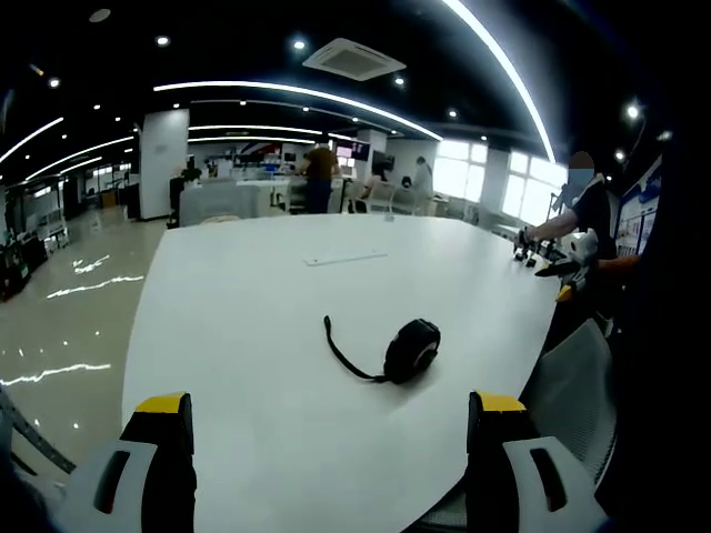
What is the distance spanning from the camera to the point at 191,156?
4.49 meters

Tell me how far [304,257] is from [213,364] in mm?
450

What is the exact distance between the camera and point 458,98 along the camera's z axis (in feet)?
9.89

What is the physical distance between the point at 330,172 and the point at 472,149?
13.301 feet

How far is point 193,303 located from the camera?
41.7 centimetres

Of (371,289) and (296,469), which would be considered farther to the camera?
(371,289)

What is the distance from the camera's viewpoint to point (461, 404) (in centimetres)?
28.1

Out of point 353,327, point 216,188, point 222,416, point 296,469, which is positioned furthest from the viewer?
point 216,188

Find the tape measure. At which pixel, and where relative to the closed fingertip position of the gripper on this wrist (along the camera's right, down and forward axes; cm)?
[411,348], offset (8.5, 2.8, 17.5)

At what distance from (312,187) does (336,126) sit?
435.9cm

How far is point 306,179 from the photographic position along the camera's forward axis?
3.25 m

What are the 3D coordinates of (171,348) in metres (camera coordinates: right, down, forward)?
(-0.281, 0.109, 0.301)

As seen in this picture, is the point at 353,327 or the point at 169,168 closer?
the point at 353,327

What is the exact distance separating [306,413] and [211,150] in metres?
6.80

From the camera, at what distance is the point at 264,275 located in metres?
0.56

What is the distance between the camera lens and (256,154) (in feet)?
17.28

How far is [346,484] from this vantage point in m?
0.18

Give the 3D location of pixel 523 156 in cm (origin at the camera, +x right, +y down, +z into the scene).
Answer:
(403.3, -281.3, 357.2)
